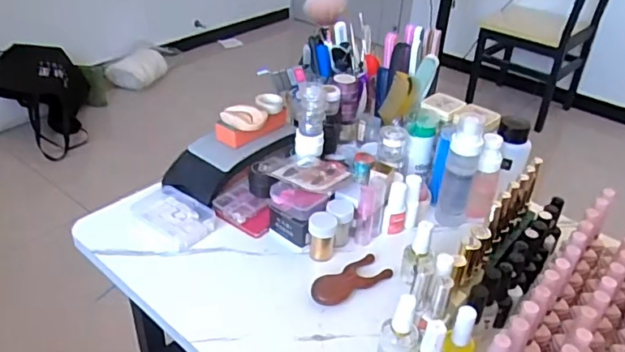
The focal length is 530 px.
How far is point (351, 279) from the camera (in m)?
0.551
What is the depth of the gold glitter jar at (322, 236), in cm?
57.8
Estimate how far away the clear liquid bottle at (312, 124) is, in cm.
63.8
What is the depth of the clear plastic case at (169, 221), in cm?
61.6
